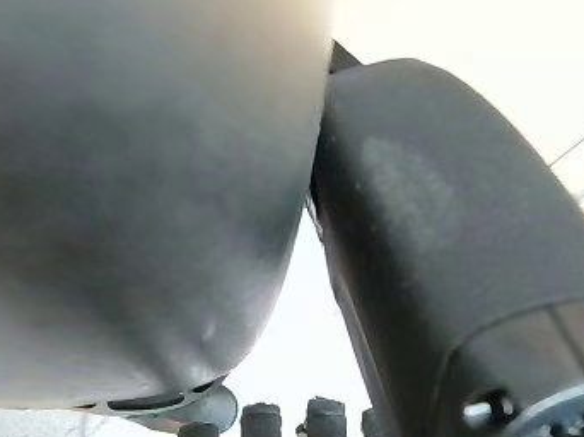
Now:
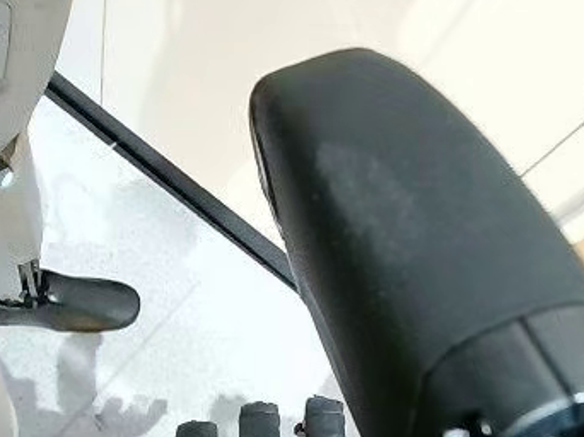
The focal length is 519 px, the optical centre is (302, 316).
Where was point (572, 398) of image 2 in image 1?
on the gripper
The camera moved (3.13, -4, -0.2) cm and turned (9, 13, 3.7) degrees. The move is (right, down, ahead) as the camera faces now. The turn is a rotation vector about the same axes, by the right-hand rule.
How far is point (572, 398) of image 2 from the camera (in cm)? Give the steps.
Same point in image 1: it moves with the camera, so can't triangulate
Depth by eye ≈ 4.2 cm
